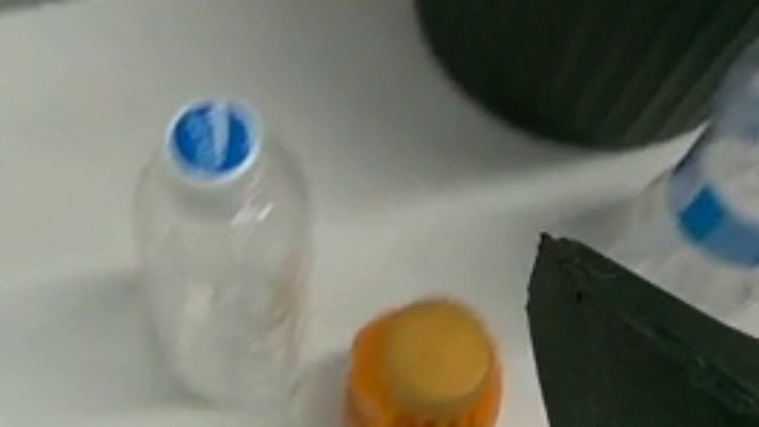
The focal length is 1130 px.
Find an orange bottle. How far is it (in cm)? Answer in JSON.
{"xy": [425, 385], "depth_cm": 39.5}
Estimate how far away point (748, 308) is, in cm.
51.6
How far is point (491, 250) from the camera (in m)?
0.536
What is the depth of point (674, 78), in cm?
48.0
